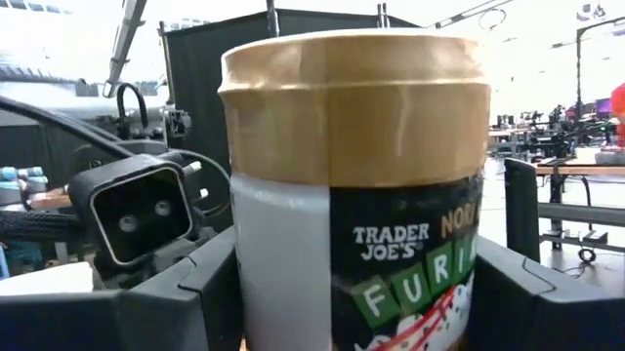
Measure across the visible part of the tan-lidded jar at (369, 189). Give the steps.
Actual size ≈ 5.2 cm
Endpoints: (232, 191), (480, 189)
Size in the image = √((480 − 232)² + (191 − 189)²) = 248 px
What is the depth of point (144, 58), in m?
3.50
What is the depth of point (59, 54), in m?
3.39
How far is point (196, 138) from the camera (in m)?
1.39
